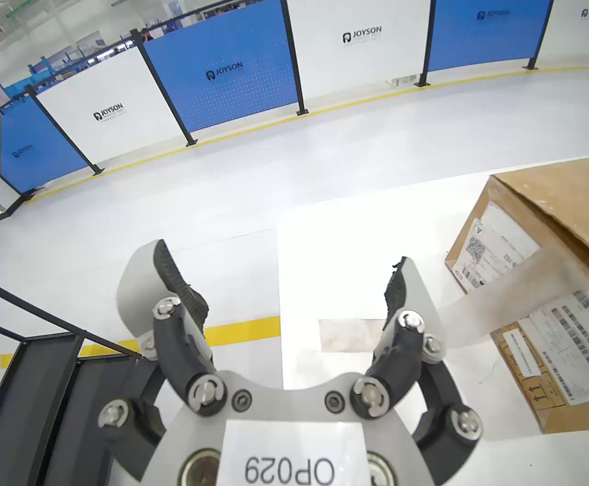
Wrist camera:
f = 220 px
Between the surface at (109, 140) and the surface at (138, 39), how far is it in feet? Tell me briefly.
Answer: Straight line: 3.9 feet.
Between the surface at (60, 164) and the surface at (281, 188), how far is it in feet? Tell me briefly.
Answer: Straight line: 10.5 feet.
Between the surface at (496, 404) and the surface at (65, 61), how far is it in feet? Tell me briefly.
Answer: Straight line: 13.9 feet.
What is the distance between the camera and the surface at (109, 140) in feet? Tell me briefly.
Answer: 8.5 feet, roughly.
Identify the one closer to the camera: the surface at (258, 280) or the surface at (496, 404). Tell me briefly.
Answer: The surface at (496, 404), it seems.
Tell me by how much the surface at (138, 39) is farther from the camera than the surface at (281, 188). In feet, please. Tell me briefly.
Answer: Approximately 0.9 feet.
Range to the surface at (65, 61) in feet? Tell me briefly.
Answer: I'd say 7.4 feet.
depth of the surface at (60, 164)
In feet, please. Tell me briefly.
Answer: Its depth is about 8.9 feet.
